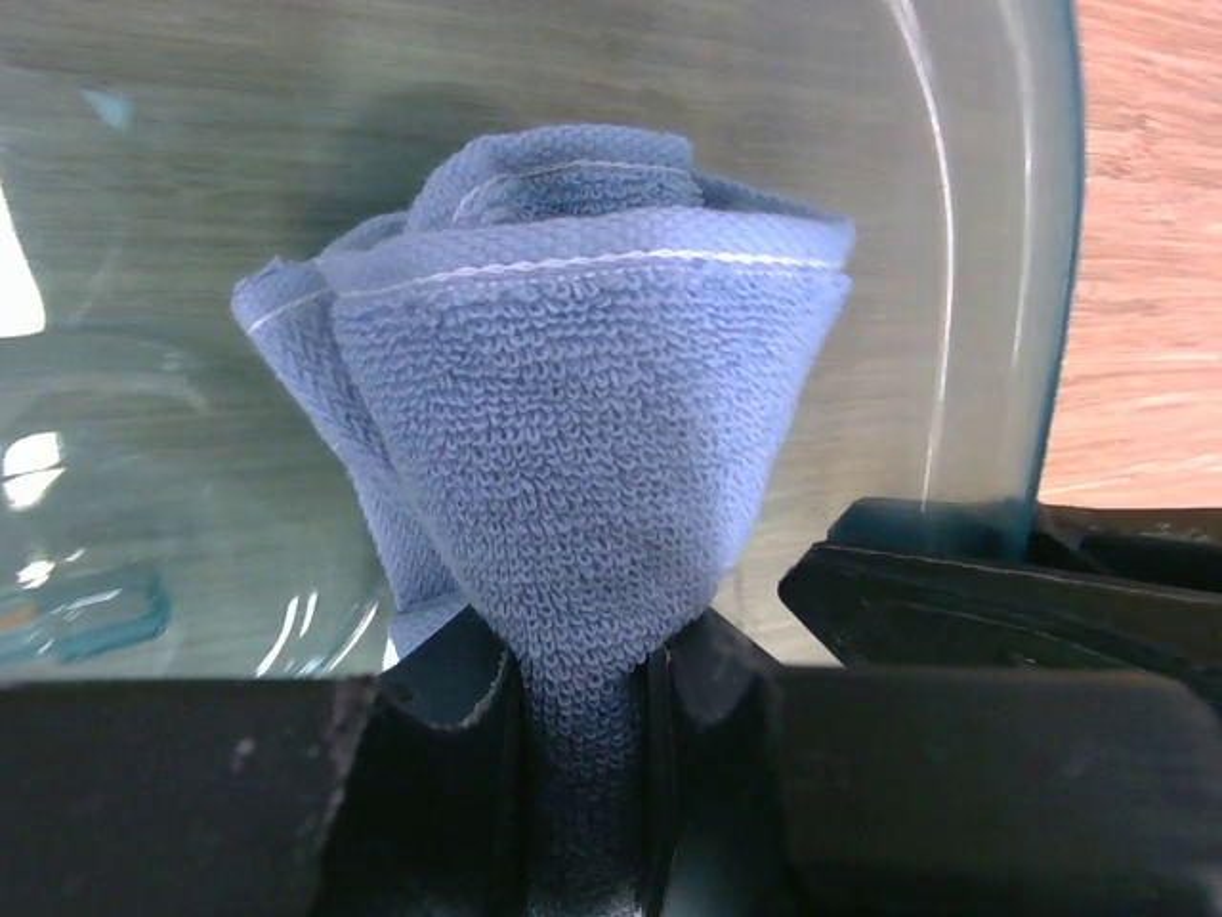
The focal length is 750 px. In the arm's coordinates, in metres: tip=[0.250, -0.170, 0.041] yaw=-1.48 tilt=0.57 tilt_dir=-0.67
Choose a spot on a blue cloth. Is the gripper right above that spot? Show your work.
Blue cloth: pixel (548, 363)
Going straight down, the gripper lands at: (541, 483)
Error right in the image: about -0.025 m
Error up in the image: about 0.057 m
Image right, in the arm's axes = (cos(yaw), sin(yaw)) = (cos(-1.48), sin(-1.48)) = (0.091, -0.996)
Image up, in the arm's axes = (-sin(yaw), cos(yaw)) = (0.996, 0.091)
Move = error right * image right + error up * image up = -0.025 * (0.091, -0.996) + 0.057 * (0.996, 0.091) = (0.054, 0.030) m
Target = tip + move = (0.250, -0.170) + (0.054, 0.030) = (0.304, -0.140) m
Length of the move = sqrt(0.054^2 + 0.030^2) = 0.062 m
Lined up (within 0.02 m)? 0.062 >= 0.02, so no
